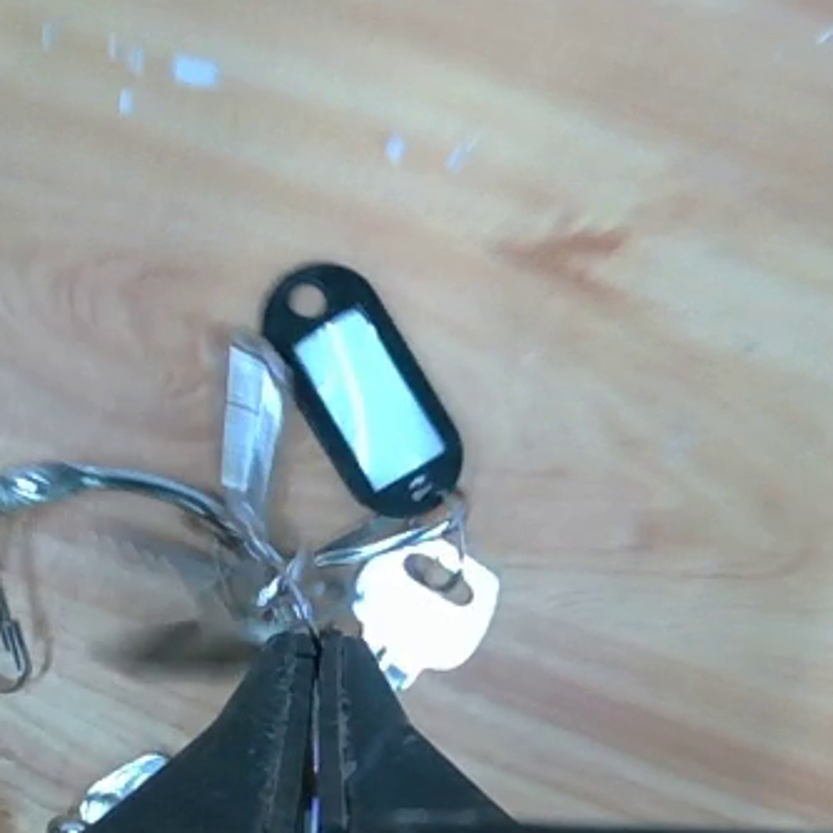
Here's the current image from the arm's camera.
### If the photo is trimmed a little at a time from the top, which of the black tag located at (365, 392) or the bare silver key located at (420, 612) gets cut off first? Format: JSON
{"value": "the black tag"}

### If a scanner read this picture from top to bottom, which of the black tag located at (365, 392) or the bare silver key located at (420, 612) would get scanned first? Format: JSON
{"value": "the black tag"}

